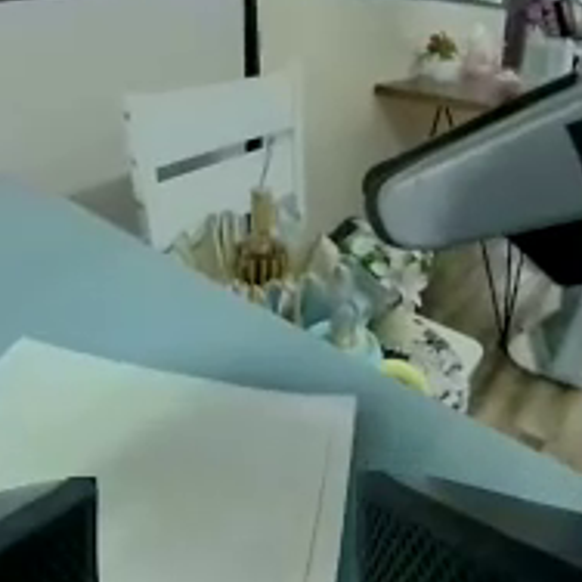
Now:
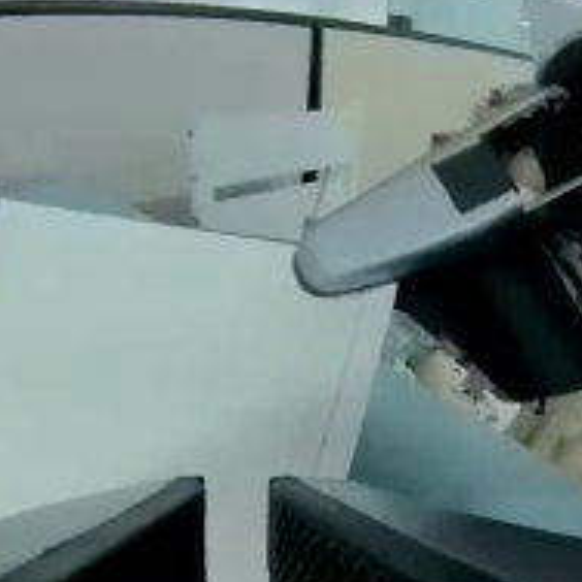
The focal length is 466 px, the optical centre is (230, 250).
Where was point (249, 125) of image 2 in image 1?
[187, 99]
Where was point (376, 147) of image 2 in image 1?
[317, 107]
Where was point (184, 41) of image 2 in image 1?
[111, 18]
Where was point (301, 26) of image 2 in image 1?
out of view
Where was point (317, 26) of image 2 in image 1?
out of view
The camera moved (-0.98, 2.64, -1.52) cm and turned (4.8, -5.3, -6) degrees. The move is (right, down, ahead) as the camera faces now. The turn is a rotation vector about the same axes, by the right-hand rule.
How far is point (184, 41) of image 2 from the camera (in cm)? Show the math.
In image 1: (111, 18)
Lens distortion: too large to triangulate
Depth by eye ≈ 75.3 cm
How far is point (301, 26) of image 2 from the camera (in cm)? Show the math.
In image 1: out of view, so can't triangulate
Depth by eye ≈ 89.5 cm
